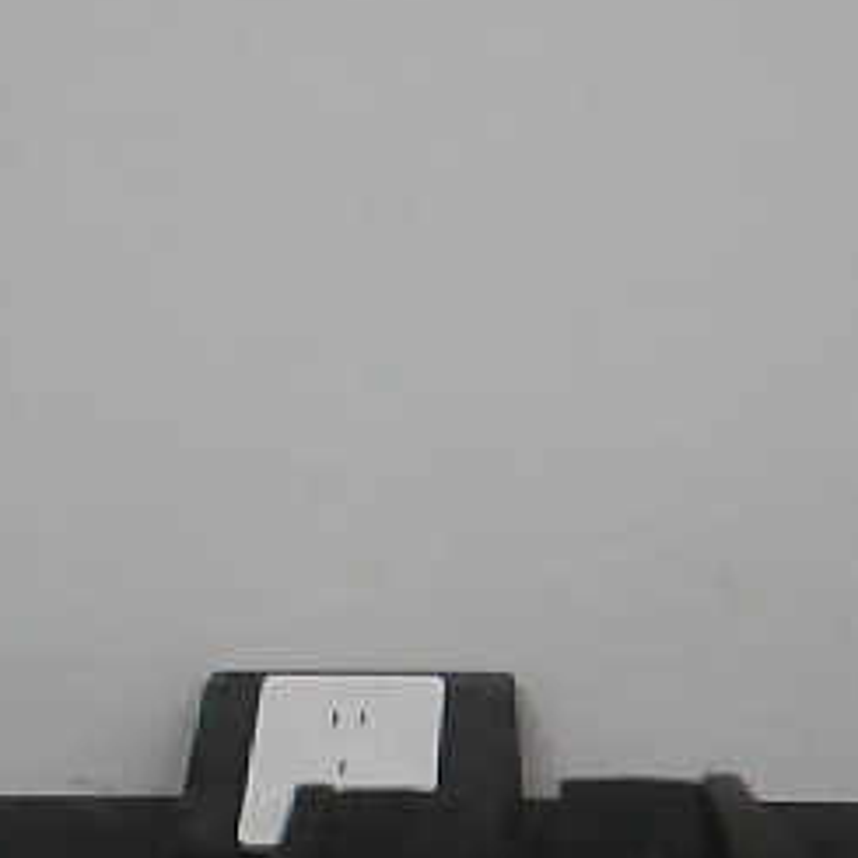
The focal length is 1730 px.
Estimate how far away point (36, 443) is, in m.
0.80
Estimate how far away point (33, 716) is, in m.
0.84
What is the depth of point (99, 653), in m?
0.83
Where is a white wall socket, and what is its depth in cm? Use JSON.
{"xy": [330, 730], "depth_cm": 79.0}
